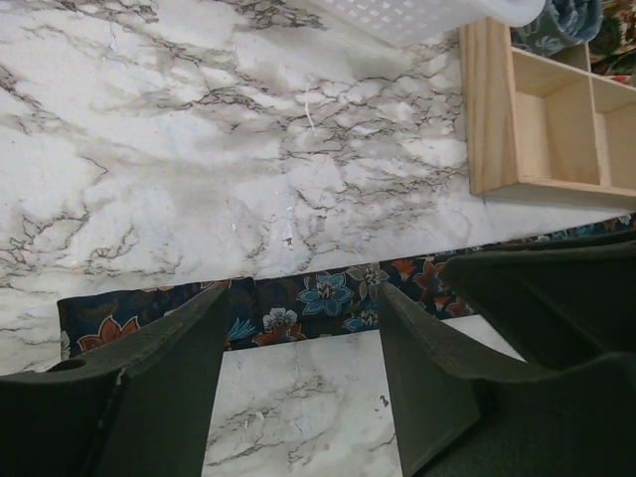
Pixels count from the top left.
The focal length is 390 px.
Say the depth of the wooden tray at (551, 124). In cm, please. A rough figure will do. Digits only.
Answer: 39
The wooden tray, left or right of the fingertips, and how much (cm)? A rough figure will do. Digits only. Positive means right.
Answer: 24
